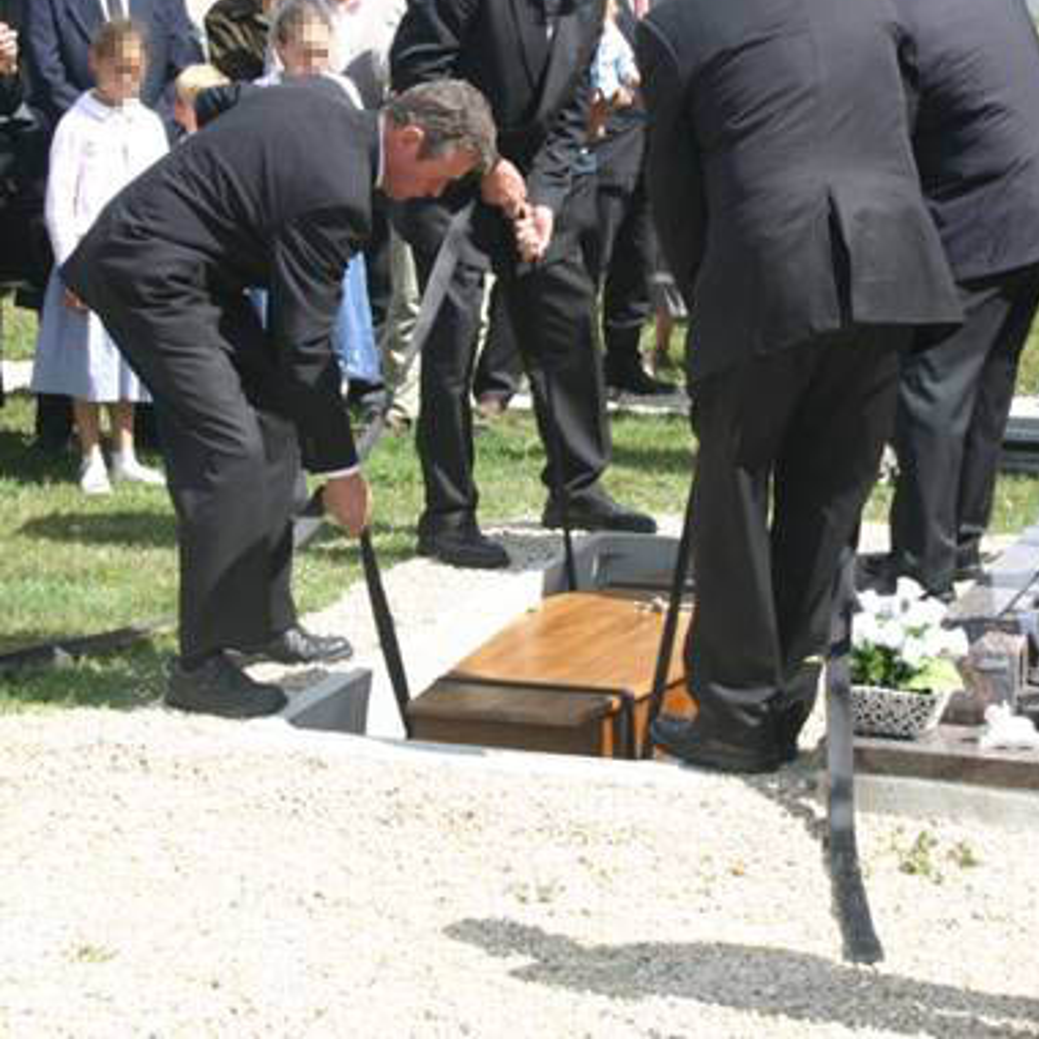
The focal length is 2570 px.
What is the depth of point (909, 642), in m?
5.793
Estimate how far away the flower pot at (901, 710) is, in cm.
572.7
